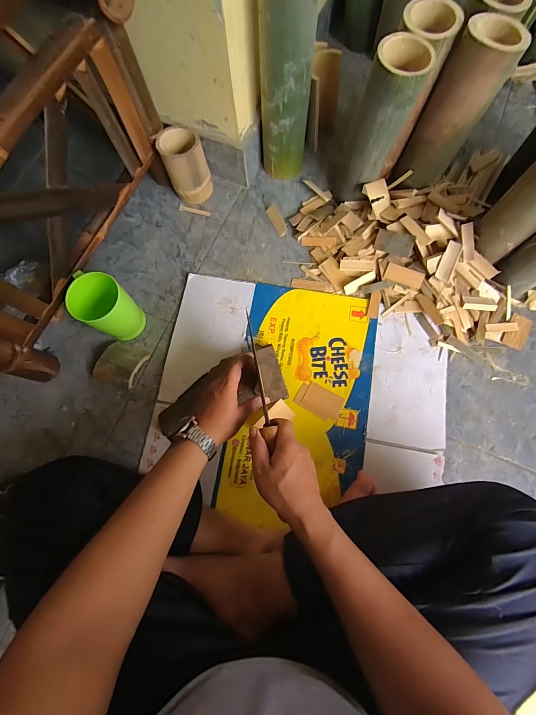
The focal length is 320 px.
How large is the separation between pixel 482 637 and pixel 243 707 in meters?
0.256

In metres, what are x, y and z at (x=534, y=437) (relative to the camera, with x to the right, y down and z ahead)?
(0.487, 0.147, 0.585)

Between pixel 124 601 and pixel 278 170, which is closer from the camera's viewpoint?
pixel 124 601

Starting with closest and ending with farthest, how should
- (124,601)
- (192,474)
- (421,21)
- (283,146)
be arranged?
(124,601), (192,474), (421,21), (283,146)

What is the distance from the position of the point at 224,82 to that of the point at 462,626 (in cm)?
84.3

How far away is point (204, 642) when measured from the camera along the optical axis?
1.331ft

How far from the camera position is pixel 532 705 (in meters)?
0.495

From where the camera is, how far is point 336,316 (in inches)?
25.61

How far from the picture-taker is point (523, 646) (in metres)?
0.332

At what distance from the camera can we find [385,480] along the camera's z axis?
0.564m

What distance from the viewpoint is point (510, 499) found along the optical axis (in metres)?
0.400

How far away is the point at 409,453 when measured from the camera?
578 mm

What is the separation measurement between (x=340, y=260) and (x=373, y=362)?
22.2 centimetres

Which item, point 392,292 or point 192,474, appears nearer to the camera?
point 192,474

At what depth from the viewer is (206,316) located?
0.654 m

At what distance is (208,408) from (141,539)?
18.2 cm

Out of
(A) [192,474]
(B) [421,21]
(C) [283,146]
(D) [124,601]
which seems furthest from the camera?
(C) [283,146]

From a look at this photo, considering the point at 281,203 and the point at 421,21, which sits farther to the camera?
the point at 281,203

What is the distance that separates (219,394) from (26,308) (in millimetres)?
357

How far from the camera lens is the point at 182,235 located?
71.0 cm

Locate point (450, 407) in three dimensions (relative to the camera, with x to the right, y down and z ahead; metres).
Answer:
(0.343, 0.093, 0.601)

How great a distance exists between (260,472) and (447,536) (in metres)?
0.241

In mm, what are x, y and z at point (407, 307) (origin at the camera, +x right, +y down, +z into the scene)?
(281, -100, 645)
